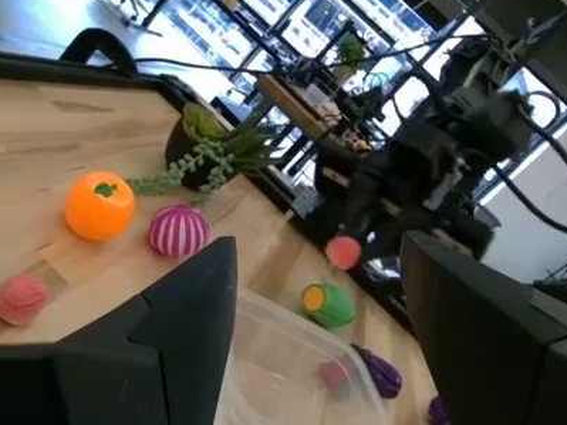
Prompt: Would the small pink-red bumpy toy fruit located at (22,297) have a bigger row number than the toy orange located at (101,195) in an image array where row 0 is the top?
Response: yes

Prompt: If a divider is placed between the striped ball and the small pink-red bumpy toy fruit located at (22,297), on which side of it in the image does the small pink-red bumpy toy fruit located at (22,297) end up, left or right?
Response: left

Prompt: Say the striped ball is blown leftward. Does it drift toward the edge or the middle of the image?
Response: the edge

Prompt: With view-space z negative in front of the camera, would the striped ball or the small pink-red bumpy toy fruit located at (22,297) have a z of smaller magnitude? Answer the small pink-red bumpy toy fruit located at (22,297) or the striped ball.
Response: the small pink-red bumpy toy fruit

Prompt: The toy orange located at (101,195) sits toward which compass direction, east or west, if this photo was taken with the camera level and looking south?
Response: east

Prompt: Does the striped ball miss out on being the more distant of it and the small pink-red bumpy toy fruit located at (22,297) from the lens?
Response: no

